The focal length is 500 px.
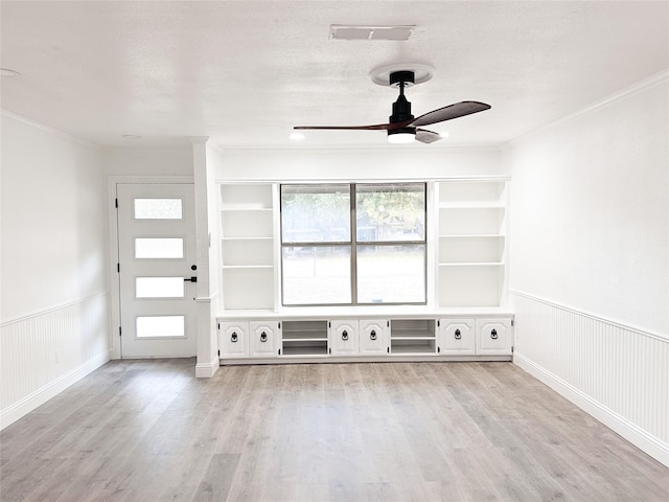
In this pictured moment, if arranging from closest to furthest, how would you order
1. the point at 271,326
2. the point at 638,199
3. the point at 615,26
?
1. the point at 615,26
2. the point at 638,199
3. the point at 271,326

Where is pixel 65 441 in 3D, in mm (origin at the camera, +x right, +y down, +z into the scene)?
(-1941, 1375, 3582)

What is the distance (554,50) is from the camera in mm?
2645

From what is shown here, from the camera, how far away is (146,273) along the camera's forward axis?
19.1 feet

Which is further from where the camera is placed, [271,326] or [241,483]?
[271,326]

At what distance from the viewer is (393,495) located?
2.81 m

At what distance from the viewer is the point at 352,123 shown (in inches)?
174

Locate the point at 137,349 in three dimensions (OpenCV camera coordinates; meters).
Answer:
(-2.34, 1.17, 5.89)

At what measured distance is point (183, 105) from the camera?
3.72 m

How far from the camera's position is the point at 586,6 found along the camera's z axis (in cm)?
212

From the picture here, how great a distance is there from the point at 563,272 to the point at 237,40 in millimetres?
3458

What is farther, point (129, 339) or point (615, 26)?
point (129, 339)

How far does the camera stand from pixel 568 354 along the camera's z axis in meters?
4.39

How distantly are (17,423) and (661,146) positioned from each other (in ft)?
16.7

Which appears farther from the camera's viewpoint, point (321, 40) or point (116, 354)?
point (116, 354)

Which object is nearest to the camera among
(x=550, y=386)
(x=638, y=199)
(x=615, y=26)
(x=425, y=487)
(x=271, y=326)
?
(x=615, y=26)

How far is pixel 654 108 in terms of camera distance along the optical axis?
3250 millimetres

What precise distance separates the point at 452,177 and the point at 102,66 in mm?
3986

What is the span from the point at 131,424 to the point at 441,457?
7.85ft

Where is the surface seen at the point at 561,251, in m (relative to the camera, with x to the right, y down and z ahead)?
(2.05, 0.00, 4.49)

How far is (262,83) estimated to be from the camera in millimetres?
3172

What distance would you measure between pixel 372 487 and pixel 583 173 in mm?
2993

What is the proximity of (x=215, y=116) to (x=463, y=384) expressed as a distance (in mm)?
3370
